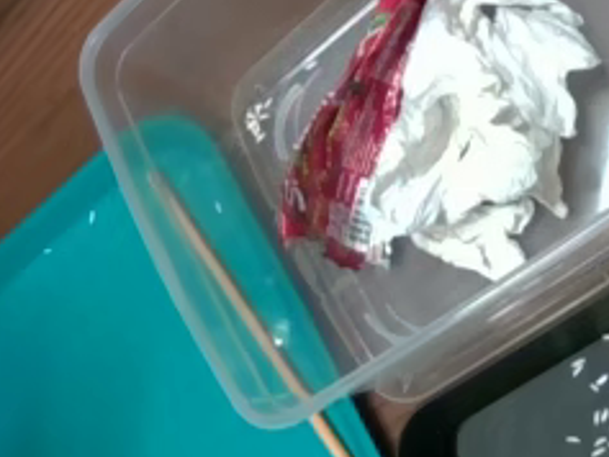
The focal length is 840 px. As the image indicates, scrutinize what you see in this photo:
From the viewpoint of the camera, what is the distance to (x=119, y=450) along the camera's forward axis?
468 mm

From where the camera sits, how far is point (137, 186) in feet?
1.132

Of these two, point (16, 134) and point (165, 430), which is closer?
point (165, 430)

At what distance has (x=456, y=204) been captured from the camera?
1.111ft

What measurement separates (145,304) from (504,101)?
237 mm

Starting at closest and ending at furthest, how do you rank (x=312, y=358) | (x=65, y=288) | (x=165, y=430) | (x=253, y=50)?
(x=312, y=358) < (x=253, y=50) < (x=165, y=430) < (x=65, y=288)

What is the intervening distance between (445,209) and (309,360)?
0.105 metres

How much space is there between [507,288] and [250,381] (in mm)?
101

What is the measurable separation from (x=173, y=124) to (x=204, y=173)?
0.032m

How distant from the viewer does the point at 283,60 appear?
0.427 meters

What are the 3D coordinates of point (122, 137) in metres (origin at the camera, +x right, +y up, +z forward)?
(-0.071, 0.036, 0.355)

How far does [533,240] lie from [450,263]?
41 millimetres

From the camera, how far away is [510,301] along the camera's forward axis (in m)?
0.320

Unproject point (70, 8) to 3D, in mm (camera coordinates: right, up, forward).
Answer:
(-133, 127, 530)

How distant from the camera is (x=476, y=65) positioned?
32.9 cm

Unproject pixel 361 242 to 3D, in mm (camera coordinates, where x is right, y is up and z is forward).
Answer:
(27, -7, 379)

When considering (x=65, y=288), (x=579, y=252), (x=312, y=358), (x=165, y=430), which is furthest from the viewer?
(x=65, y=288)

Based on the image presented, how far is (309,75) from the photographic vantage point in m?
0.422

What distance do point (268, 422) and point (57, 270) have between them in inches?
9.67

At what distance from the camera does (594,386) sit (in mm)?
333

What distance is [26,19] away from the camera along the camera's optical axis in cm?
54.9

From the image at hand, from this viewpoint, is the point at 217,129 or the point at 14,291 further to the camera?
the point at 14,291
